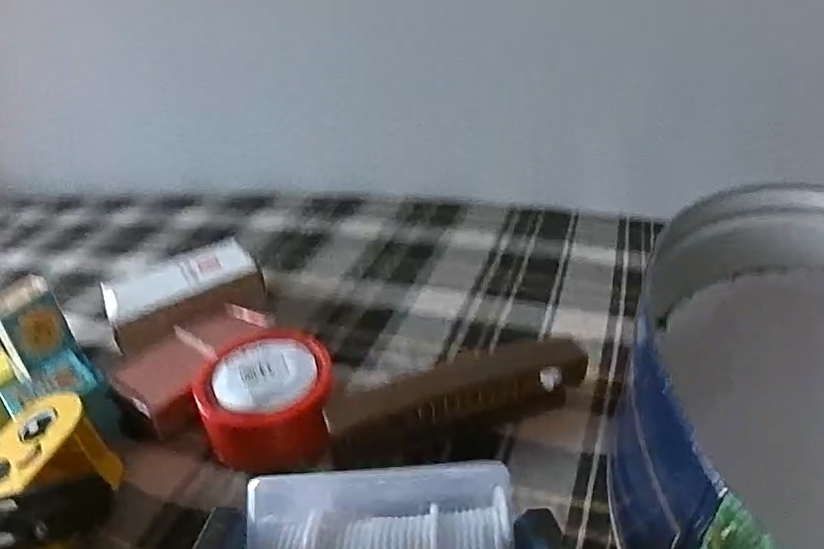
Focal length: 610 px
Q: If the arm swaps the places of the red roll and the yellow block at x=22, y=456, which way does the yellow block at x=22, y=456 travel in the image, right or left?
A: right
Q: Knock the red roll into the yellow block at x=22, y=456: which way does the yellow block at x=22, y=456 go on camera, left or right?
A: left
